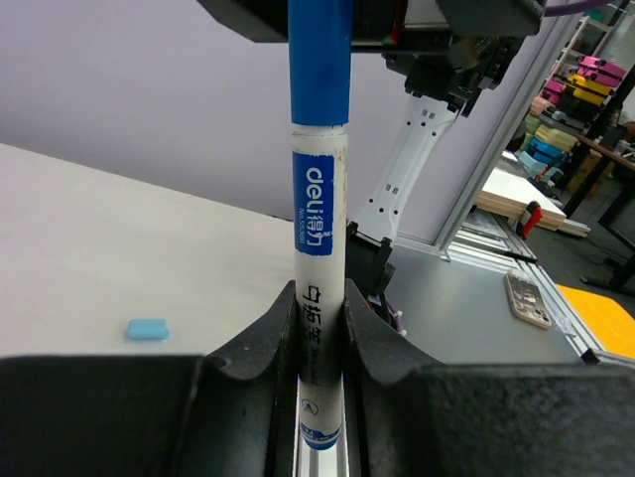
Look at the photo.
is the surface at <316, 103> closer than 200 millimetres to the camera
yes
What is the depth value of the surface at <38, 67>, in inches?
around 27.0 inches
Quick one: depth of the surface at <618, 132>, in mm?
around 3249 millimetres
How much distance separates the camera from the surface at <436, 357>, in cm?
around 57.8 centimetres
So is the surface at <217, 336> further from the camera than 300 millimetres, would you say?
yes
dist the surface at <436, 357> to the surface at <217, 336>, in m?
around 0.319 metres
